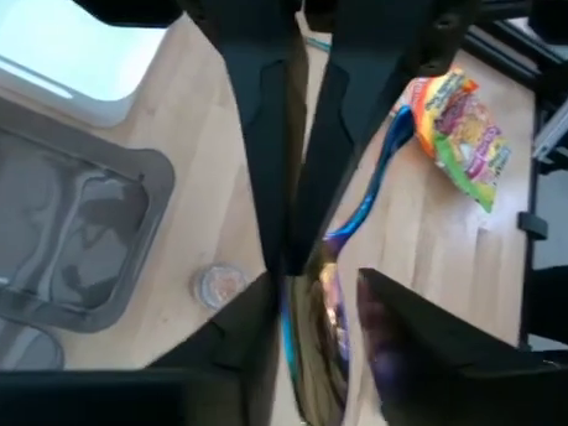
### Would a gripper moving from the thin food packet at (458, 133) to the iridescent spoon at (313, 305) need to go rightward in the frame?
no

### Between saying the thin food packet at (458, 133) is on the photo's right and saying it is on the photo's left, which is accurate, the second or the first?
the first

### Moving at the same steady speed straight from the camera, which could the gripper reach first, the iridescent spoon at (313, 305) or the thin food packet at (458, 133)?
the iridescent spoon

